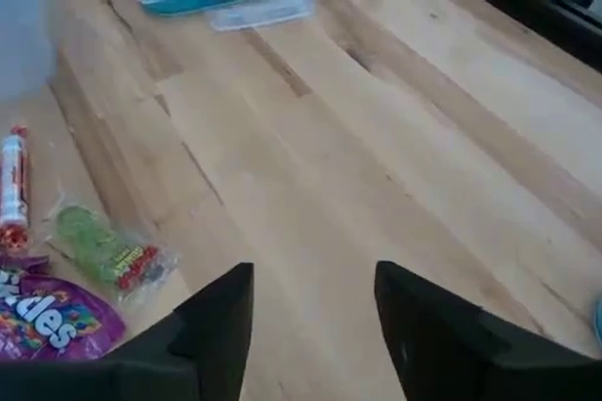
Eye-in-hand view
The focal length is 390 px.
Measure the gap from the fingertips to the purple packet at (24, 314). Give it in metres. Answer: around 0.138 m
